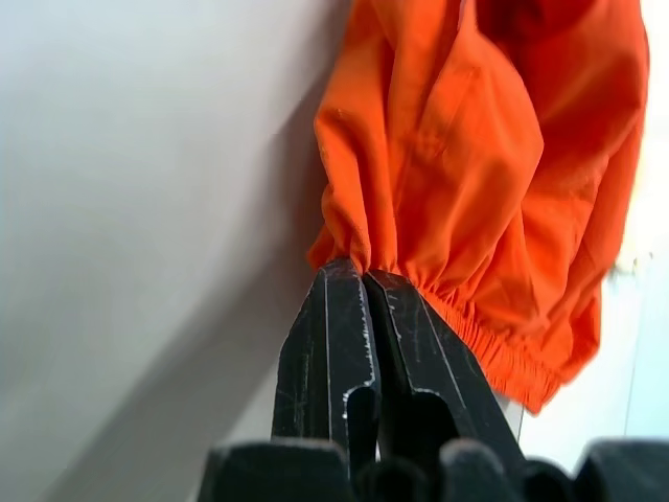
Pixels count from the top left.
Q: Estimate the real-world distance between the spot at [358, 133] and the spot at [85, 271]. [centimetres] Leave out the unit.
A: 6.4
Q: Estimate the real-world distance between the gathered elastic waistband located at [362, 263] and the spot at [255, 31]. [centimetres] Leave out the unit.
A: 6.4
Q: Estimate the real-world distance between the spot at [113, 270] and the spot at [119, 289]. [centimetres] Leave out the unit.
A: 0.4
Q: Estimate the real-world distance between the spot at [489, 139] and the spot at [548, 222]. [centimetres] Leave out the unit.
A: 6.0
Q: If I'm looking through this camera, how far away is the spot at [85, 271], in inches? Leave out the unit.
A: 3.3
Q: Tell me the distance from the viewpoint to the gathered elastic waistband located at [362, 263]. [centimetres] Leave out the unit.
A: 9.0
